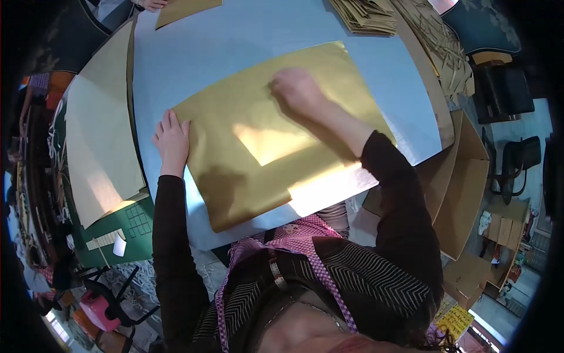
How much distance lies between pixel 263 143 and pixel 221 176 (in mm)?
121

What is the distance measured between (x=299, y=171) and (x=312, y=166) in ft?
0.101

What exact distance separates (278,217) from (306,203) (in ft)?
0.238

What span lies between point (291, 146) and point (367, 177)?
0.210 m

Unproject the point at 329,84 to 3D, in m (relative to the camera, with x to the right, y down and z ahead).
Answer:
(0.115, -0.227, 0.385)

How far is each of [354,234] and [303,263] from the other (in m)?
0.921

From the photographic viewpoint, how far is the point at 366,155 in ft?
1.023

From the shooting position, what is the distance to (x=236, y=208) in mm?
386

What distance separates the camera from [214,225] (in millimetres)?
383

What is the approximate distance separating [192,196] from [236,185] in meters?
0.122

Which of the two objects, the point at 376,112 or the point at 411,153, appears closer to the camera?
the point at 376,112

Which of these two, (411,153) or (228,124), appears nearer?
(228,124)

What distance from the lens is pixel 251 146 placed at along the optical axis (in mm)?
398

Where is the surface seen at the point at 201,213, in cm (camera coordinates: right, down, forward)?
(-19.8, 8.5, 40.8)

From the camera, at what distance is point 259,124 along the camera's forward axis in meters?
0.393

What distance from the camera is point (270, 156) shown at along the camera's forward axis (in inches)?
15.85

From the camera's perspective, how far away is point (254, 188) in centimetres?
39.8

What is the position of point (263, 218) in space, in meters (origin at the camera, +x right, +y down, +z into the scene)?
(-0.044, 0.094, 0.419)

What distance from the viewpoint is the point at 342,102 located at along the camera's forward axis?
0.384m

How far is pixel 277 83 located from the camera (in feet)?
1.043
